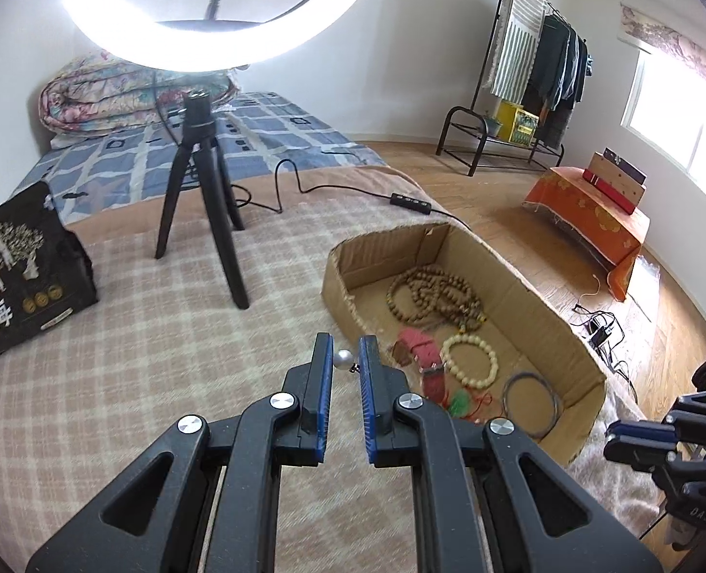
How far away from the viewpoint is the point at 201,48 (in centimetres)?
14.1

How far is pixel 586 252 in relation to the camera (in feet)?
4.139

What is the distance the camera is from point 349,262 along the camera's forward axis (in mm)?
287

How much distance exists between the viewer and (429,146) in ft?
6.319

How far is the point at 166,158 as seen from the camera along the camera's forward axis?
0.523m

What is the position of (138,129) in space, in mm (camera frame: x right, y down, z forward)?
(-665, -476, 648)

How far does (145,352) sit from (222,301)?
0.309 ft

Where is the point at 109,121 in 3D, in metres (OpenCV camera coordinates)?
(-0.768, -0.507, 0.589)

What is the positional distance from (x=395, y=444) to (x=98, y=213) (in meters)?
0.497

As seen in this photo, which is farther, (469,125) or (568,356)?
(469,125)

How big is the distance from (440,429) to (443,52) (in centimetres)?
217.8

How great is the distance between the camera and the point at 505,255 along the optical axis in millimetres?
1060

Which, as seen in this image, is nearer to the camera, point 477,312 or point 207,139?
point 207,139

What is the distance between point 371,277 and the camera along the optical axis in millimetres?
315

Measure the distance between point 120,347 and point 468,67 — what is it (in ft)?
7.883

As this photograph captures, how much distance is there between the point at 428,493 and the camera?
51 mm

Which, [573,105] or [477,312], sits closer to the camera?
[477,312]

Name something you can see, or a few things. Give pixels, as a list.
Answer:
- small pearl earring [343, 358]
